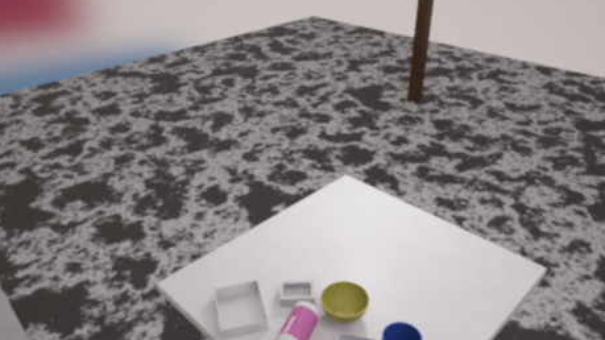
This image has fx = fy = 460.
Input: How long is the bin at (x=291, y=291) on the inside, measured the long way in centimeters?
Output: 7
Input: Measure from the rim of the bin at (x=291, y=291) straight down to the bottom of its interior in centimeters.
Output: 2
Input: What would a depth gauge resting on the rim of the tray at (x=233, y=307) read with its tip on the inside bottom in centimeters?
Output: 3
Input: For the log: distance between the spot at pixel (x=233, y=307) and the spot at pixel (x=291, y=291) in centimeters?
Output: 15
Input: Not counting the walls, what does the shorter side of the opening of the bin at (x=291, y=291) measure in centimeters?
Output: 5
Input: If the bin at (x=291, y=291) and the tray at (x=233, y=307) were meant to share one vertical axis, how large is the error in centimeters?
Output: 14
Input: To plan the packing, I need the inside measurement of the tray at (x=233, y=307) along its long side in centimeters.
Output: 13
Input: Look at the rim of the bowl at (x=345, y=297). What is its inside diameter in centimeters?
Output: 11
